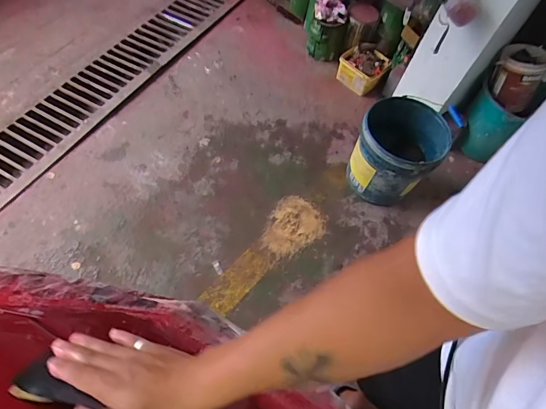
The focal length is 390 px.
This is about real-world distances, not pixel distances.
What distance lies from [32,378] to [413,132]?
4.952ft

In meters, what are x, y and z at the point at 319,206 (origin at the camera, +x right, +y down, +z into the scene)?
(0.187, 0.009, 1.557)

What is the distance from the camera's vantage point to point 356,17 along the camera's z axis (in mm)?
2094

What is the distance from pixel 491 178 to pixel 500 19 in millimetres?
1381

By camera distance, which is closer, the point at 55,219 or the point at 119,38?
the point at 55,219

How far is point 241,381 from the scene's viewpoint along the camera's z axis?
0.37 m

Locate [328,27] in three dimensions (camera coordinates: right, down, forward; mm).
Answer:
(284, -908, 1984)

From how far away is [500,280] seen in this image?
0.24 metres

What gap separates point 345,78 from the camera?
1914 mm

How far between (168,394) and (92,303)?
0.749 ft

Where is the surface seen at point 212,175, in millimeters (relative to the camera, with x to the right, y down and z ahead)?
(-255, -124, 1626)

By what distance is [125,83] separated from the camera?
1.88m

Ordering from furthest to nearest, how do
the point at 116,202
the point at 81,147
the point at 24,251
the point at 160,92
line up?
the point at 160,92 > the point at 81,147 > the point at 116,202 > the point at 24,251

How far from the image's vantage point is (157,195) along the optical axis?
4.975ft

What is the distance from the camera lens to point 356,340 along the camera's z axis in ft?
1.11

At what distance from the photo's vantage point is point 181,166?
5.262 feet

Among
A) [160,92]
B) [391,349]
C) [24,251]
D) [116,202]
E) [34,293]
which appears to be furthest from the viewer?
[160,92]

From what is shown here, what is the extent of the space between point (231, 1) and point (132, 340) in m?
2.46

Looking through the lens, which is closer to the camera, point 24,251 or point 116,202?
point 24,251

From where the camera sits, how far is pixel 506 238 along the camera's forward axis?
234 mm

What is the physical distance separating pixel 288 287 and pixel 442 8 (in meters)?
1.09

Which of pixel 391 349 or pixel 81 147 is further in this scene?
pixel 81 147

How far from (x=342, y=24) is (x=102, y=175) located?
4.586 feet
